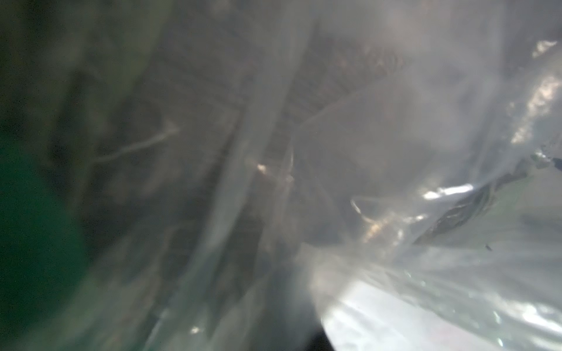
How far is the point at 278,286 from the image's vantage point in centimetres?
7.9

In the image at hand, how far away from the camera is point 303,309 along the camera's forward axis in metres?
0.069

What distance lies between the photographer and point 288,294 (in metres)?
0.076

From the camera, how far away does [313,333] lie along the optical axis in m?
0.060

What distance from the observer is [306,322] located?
63 millimetres
